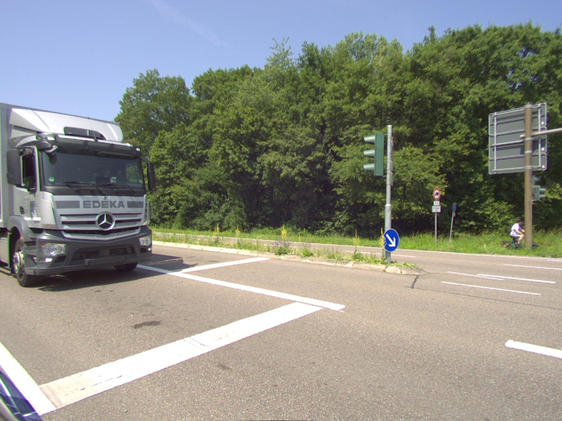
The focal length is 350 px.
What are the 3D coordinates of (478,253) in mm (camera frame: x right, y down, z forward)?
(8822, 1861, 15719)

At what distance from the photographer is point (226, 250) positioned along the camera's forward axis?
1259 cm

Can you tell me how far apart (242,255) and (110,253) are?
4840 millimetres

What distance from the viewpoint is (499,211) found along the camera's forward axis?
25.4m

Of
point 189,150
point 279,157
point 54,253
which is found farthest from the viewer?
point 189,150

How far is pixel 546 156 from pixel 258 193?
76.7 feet

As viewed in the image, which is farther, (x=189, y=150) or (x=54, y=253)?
(x=189, y=150)

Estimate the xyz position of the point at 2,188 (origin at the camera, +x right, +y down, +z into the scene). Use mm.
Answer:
(-6314, -485, 7910)

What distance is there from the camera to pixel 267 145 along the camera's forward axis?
31.4 metres

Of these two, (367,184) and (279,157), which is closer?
(367,184)

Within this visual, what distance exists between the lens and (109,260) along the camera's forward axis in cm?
753

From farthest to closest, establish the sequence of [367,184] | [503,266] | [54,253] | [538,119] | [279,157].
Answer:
1. [279,157]
2. [367,184]
3. [538,119]
4. [503,266]
5. [54,253]

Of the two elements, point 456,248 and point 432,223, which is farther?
point 432,223

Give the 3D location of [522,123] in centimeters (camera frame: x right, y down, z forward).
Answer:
(1112, -388, 1617)

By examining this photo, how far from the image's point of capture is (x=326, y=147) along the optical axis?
30.5m

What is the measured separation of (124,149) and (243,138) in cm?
2376

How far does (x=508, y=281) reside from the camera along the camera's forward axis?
7903mm

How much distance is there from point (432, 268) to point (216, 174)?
104 feet

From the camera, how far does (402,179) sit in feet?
75.6

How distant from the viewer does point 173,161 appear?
150 feet

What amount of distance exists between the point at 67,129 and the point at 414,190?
2368 centimetres

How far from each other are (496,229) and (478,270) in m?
18.4

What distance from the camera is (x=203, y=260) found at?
424 inches
